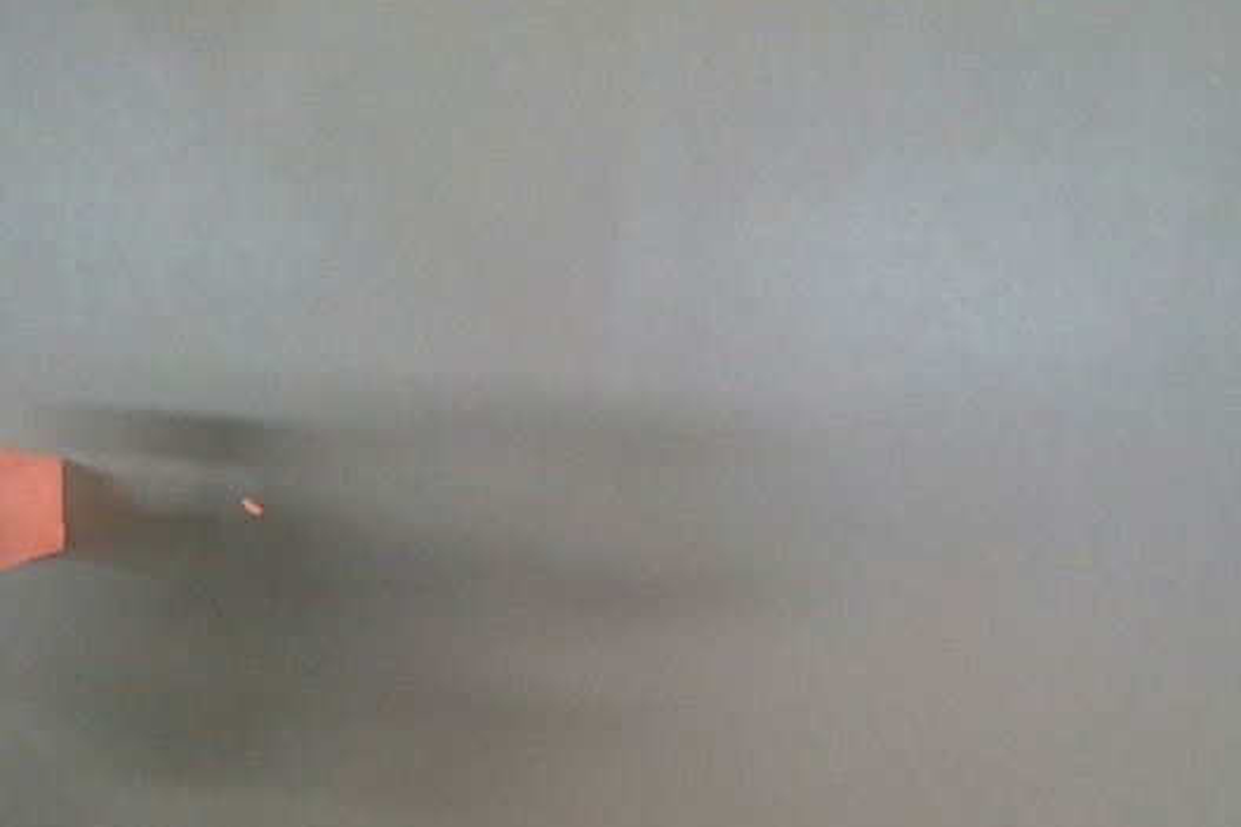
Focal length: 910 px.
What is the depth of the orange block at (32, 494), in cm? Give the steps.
Real size ≈ 6.7 cm
Edges: (32, 455), (32, 557)
Size in the image = 557 - 455 = 102 px
Depth = focal length · real size / size in the image = 910 · 6.7 / 102 = 59.8 cm
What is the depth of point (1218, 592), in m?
0.593
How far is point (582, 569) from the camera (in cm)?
60.7
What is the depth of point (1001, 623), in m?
0.604
